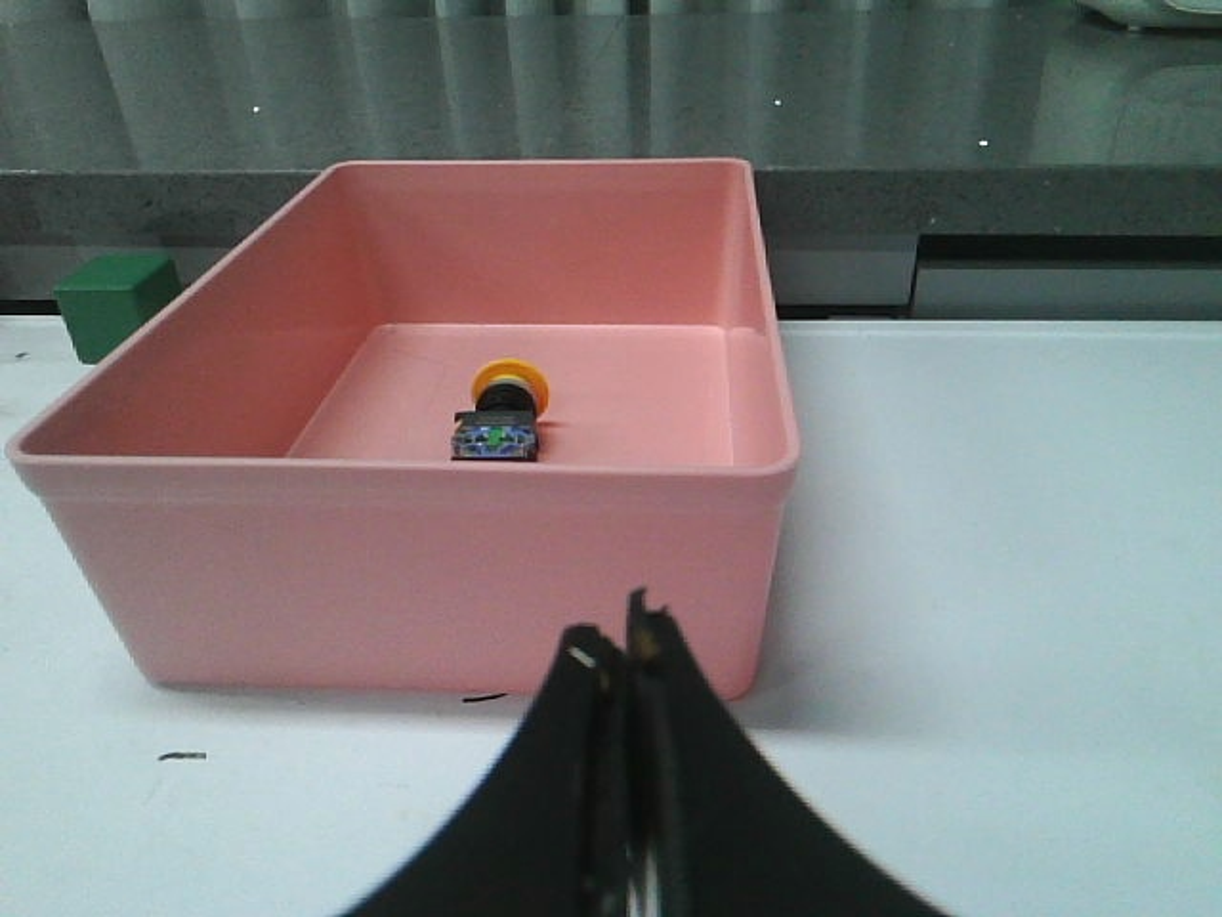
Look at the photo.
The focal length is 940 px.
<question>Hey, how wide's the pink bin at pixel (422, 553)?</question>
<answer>Around 24 cm.</answer>
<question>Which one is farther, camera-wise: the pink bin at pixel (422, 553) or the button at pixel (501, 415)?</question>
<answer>The button.</answer>
